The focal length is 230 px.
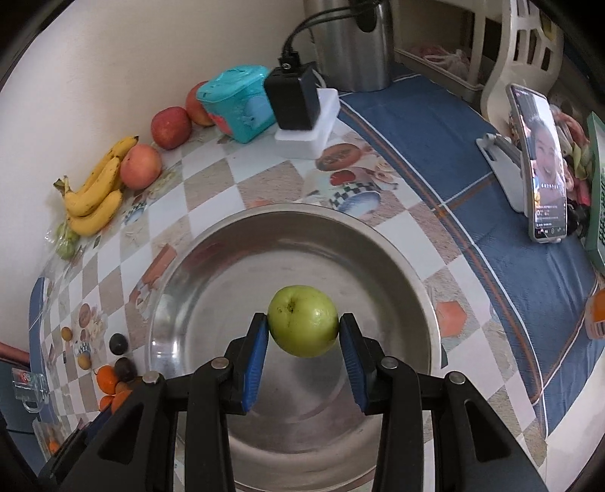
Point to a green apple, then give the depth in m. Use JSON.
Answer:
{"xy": [303, 321], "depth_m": 0.106}

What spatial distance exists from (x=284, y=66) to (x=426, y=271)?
213 mm

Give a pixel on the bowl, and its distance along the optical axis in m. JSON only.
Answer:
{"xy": [372, 296], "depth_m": 0.168}

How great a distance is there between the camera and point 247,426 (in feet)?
0.504

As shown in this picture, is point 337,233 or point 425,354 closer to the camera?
point 425,354

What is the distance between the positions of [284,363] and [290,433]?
0.198 ft

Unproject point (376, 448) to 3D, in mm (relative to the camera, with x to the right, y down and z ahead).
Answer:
(52, 131, 116)

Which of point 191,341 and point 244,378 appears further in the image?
point 191,341

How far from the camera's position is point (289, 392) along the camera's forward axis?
0.524 ft

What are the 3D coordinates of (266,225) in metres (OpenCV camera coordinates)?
(-0.029, -0.029, 0.189)

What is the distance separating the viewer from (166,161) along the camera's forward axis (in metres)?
0.305

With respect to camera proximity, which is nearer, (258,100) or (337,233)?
(337,233)

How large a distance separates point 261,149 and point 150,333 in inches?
9.27

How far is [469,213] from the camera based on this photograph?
175 millimetres

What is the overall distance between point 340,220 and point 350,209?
43mm

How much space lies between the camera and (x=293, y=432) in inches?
5.75

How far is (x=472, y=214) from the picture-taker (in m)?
0.174

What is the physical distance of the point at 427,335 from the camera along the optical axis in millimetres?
125

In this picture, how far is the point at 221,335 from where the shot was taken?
0.613 feet
